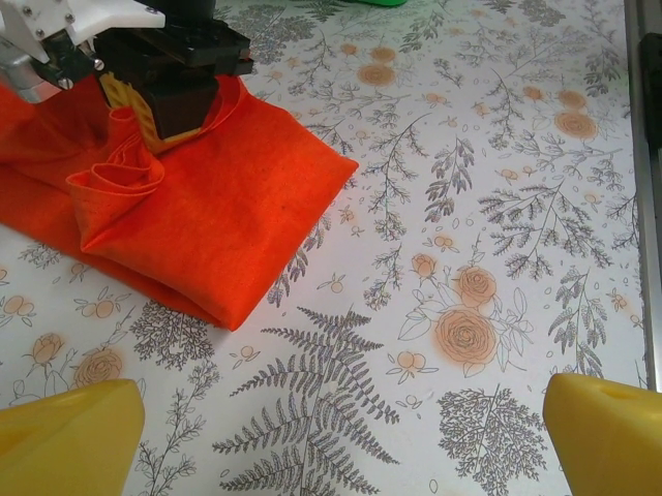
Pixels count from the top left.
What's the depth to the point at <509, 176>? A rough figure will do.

Roughly 14 inches from the viewpoint.

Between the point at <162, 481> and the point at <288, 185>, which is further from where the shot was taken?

The point at <288, 185> is further away.

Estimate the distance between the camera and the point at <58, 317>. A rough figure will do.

About 10 inches from the camera.

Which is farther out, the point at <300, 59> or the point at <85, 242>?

The point at <300, 59>, I'd say.

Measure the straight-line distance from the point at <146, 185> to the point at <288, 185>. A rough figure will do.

It comes to 4 inches.

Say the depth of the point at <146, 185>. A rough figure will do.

The point at <146, 185> sits about 10 inches away.

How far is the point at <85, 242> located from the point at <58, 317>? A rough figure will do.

That's roughly 2 inches.

